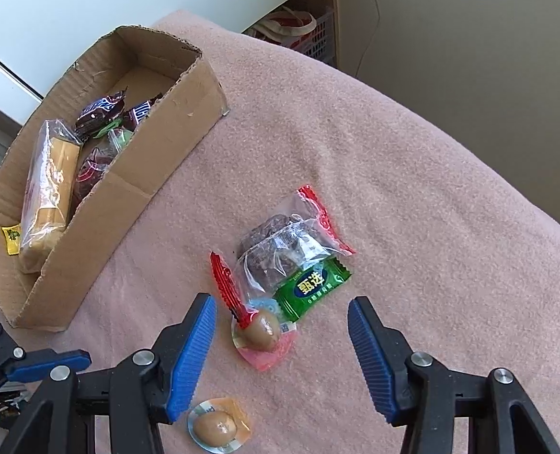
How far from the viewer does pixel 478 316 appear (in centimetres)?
15.2

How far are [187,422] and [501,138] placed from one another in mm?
743

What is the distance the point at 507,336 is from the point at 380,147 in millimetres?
161

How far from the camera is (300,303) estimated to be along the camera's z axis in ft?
0.561

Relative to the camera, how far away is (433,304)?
161 millimetres

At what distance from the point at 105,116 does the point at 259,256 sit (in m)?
0.187

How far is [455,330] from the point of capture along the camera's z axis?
0.504 ft

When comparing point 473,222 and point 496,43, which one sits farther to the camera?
point 496,43

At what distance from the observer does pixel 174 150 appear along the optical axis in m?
0.200

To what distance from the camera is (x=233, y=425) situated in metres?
0.154

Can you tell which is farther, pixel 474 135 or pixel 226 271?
pixel 474 135

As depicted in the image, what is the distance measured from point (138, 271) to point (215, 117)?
0.436 feet

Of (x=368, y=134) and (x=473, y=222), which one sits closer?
(x=473, y=222)

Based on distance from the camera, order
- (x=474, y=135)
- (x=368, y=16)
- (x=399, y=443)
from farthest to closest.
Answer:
1. (x=474, y=135)
2. (x=368, y=16)
3. (x=399, y=443)

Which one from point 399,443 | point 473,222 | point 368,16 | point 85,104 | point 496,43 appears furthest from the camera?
point 368,16

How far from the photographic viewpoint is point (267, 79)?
0.738 feet

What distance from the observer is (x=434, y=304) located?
16.1 centimetres

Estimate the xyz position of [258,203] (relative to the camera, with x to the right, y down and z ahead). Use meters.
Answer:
(-0.014, -0.016, 0.198)

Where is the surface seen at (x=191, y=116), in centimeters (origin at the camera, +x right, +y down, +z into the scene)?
(-6.3, -7.8, 19.2)

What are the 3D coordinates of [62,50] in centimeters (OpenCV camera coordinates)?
(-25.5, -20.7, 22.9)

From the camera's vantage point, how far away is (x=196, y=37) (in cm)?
25.9

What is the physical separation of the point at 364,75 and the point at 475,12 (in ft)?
1.247

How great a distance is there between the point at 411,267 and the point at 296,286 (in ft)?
0.238
